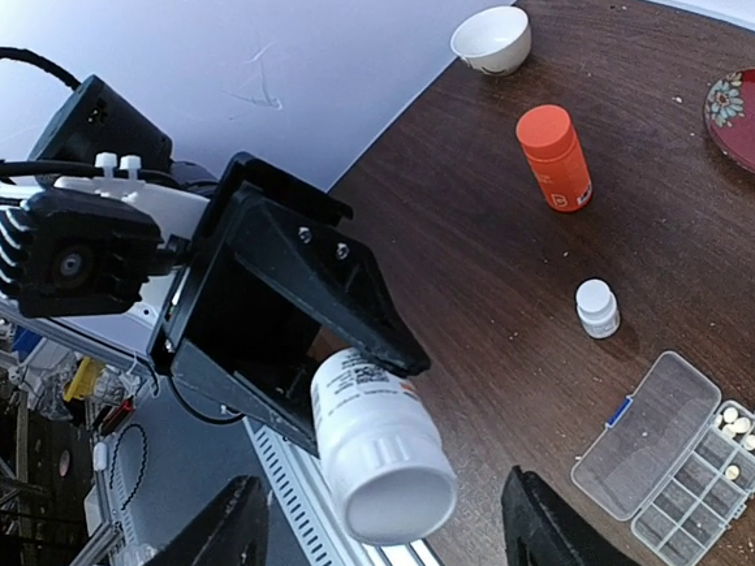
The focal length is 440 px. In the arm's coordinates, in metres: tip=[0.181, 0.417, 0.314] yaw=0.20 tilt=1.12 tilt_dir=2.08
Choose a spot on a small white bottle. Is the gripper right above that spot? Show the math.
Small white bottle: pixel (598, 311)
Where the gripper would land: (384, 497)
Offset right in the image: about 0.049 m
Offset up in the image: about 0.138 m
Image right, in the arm's axes = (cos(yaw), sin(yaw)) = (cos(0.20), sin(0.20)) = (0.980, 0.199)
Image up, in the arm's axes = (-sin(yaw), cos(yaw)) = (-0.199, 0.980)
Move = offset right * image right + offset up * image up = 0.049 * (0.980, 0.199) + 0.138 * (-0.199, 0.980) = (0.021, 0.145) m
Goal = tip + move = (0.181, 0.417) + (0.021, 0.145) = (0.202, 0.562) m
Distance to move = sqrt(0.021^2 + 0.145^2) = 0.147 m
Lined up (within 0.02 m)? 0.147 >= 0.02, so no
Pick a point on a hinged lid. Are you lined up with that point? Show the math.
Hinged lid: pixel (659, 422)
Where the gripper would land: (384, 497)
Offset right in the image: about 0.078 m
Offset up in the image: about 0.051 m
Image right, in the arm's axes = (cos(yaw), sin(yaw)) = (cos(0.20), sin(0.20)) = (0.980, 0.199)
Image up, in the arm's axes = (-sin(yaw), cos(yaw)) = (-0.199, 0.980)
Move = offset right * image right + offset up * image up = 0.078 * (0.980, 0.199) + 0.051 * (-0.199, 0.980) = (0.066, 0.066) m
Goal = tip + move = (0.181, 0.417) + (0.066, 0.066) = (0.247, 0.483) m
Distance to move = sqrt(0.066^2 + 0.066^2) = 0.093 m
Lined up (within 0.02 m)? 0.093 >= 0.02, so no
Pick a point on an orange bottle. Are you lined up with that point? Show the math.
Orange bottle: pixel (546, 134)
Where the gripper would land: (384, 497)
Offset right in the image: about 0.059 m
Offset up in the image: about 0.285 m
Image right, in the arm's axes = (cos(yaw), sin(yaw)) = (cos(0.20), sin(0.20)) = (0.980, 0.199)
Image up, in the arm's axes = (-sin(yaw), cos(yaw)) = (-0.199, 0.980)
Move = offset right * image right + offset up * image up = 0.059 * (0.980, 0.199) + 0.285 * (-0.199, 0.980) = (0.001, 0.291) m
Goal = tip + move = (0.181, 0.417) + (0.001, 0.291) = (0.182, 0.708) m
Distance to move = sqrt(0.001^2 + 0.291^2) = 0.291 m
Lined up (within 0.02 m)? 0.291 >= 0.02, so no
